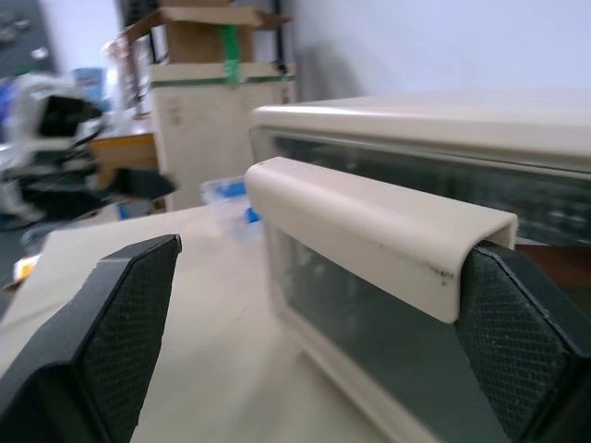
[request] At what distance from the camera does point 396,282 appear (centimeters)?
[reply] It's roughly 10.4 cm from the lens.
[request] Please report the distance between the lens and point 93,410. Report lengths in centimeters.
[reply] Roughly 6.0 cm.
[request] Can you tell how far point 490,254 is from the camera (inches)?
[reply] Looks like 3.1 in.
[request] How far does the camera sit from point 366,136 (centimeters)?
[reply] That's 16.6 cm.
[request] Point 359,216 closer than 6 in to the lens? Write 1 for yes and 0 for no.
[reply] 1
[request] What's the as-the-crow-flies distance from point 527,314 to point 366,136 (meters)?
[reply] About 0.116 m apart.
